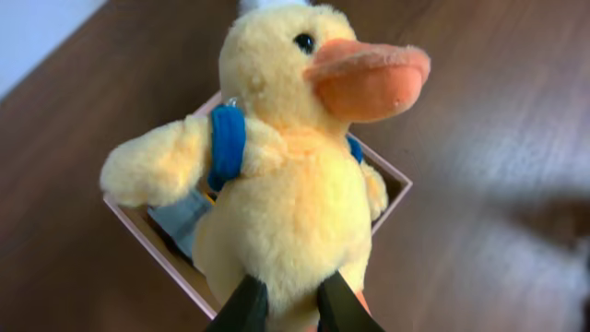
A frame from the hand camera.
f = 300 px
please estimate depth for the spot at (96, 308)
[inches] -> 12.5 in.
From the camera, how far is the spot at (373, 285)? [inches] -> 12.5 in.
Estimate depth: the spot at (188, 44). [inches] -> 16.7 in.
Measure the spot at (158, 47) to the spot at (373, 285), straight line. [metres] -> 0.422 m.
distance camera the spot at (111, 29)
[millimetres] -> 439 mm.
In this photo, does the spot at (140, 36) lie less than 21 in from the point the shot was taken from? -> Yes.
